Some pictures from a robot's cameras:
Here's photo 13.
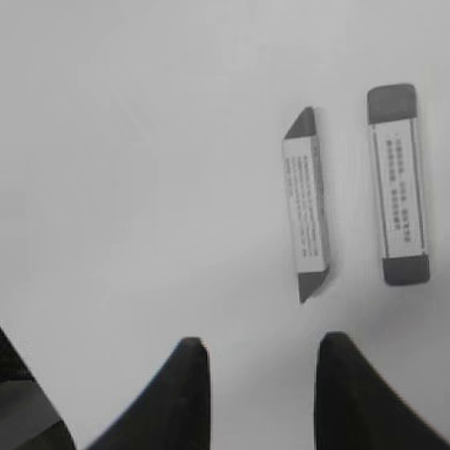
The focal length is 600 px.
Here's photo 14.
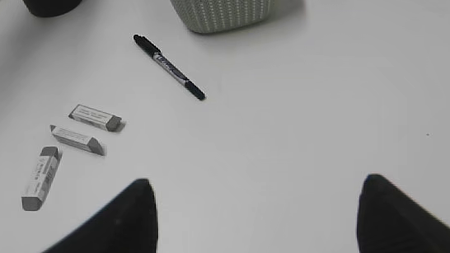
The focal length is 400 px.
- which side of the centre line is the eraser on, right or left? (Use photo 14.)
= left
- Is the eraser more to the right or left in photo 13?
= right
